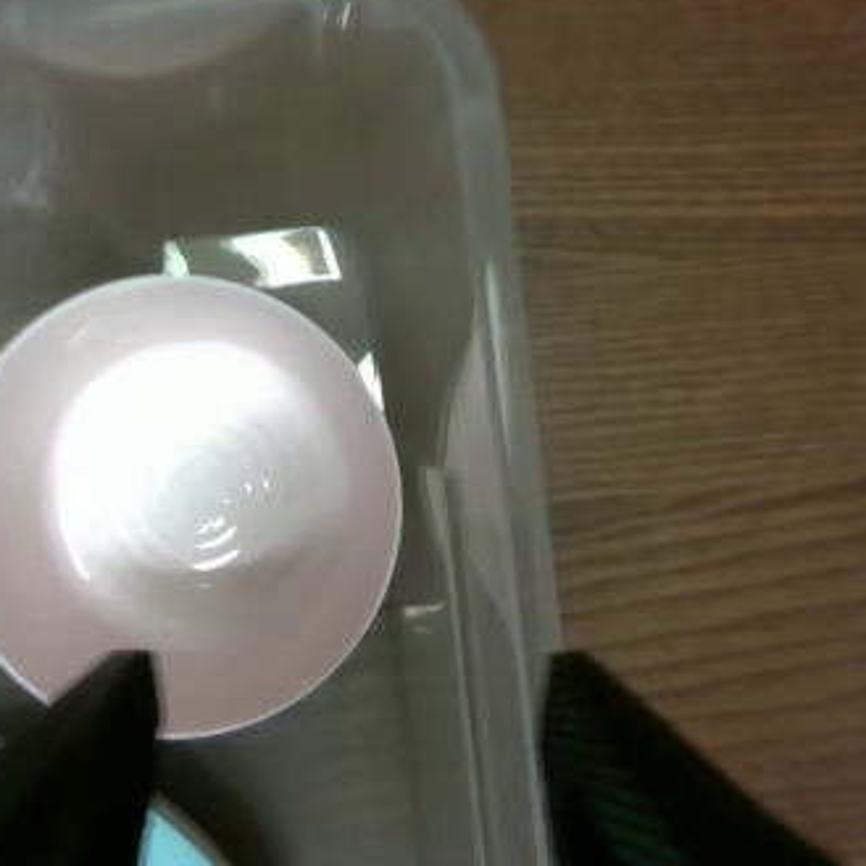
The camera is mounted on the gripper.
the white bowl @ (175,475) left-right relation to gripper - left
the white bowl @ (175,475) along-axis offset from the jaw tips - 0.13 meters
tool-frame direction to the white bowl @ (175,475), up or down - down
